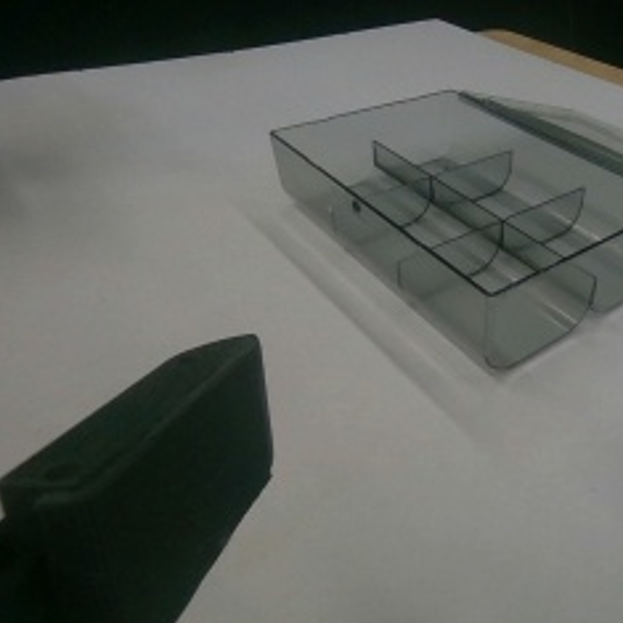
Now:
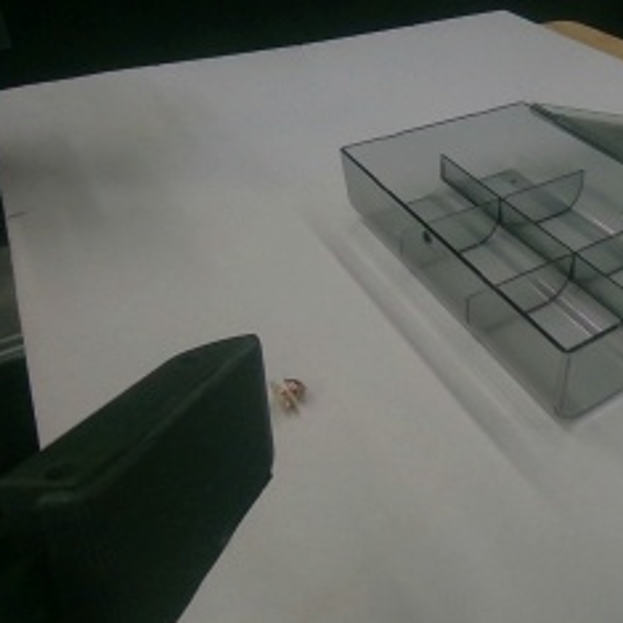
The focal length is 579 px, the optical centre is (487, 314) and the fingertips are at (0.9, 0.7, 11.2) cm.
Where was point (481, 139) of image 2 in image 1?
[413, 127]
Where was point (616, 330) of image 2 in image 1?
[537, 277]
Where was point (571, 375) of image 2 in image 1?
[496, 320]
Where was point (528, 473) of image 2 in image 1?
[463, 421]
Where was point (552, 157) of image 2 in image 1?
[482, 142]
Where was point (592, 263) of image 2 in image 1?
[520, 229]
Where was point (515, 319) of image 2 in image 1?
[449, 284]
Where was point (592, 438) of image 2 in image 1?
[525, 388]
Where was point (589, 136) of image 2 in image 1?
[514, 117]
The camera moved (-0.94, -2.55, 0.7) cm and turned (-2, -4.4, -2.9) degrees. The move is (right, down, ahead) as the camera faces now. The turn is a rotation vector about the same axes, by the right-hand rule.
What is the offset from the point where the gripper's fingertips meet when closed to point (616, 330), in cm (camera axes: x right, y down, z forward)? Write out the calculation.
Match in image 1: (537, 277)
Lens distortion: small
Without the rotation = (537, 277) rotated by (2, 4.4, 2.9) degrees = (585, 260)
Shift in y = 260 − 330 = -70 px
Pixels from centre = 260 − 314 = -54 px
Depth = (focal length × move down − pixels from centre × move ahead) ÷ shift = (579 × (-2.55) − (-54) × 0.7) ÷ (-70) = (-1476.45 − (-37.8)) ÷ (-70) = -1438.65 ÷ (-70) = 20.6 cm
Right of the camera = (x − centre x) × depth ÷ focal length = (616 − 487) × 20.6 ÷ 579 = 4.6 cm
Down from the camera = (y − centre y) × depth ÷ focal length = (330 − 314) × 20.6 ÷ 579 = 0.6 cm
From the fingertips = (right, down, depth) − fingertips = (4.6, 0.6, 20.6) − (0.9, 0.7, 11.2) = (3.7, -0.1, 9.4) cm
Between the fingers? no
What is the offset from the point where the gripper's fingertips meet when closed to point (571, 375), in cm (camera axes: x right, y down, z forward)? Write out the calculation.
Match in image 1: (496, 320)
Lens distortion: small
Without the rotation = (496, 320) rotated by (2, 4.4, 2.9) degrees = (541, 301)
Shift in y = 301 − 375 = -74 px
Pixels from centre = 301 − 314 = -13 px
Depth = (focal length × move down − pixels from centre × move ahead) ÷ shift = (579 × (-2.55) − (-13) × 0.7) ÷ (-74) = (-1476.45 − (-9.1)) ÷ (-74) = -1467.35 ÷ (-74) = 19.8 cm
Right of the camera = (x − centre x) × depth ÷ focal length = (571 − 487) × 19.8 ÷ 579 = 2.9 cm
Down from the camera = (y − centre y) × depth ÷ focal length = (375 − 314) × 19.8 ÷ 579 = 2.1 cm
From the fingertips = (right, down, depth) − fingertips = (2.9, 2.1, 19.8) − (0.9, 0.7, 11.2) = (2.0, 1.4, 8.6) cm
Between the fingers? no
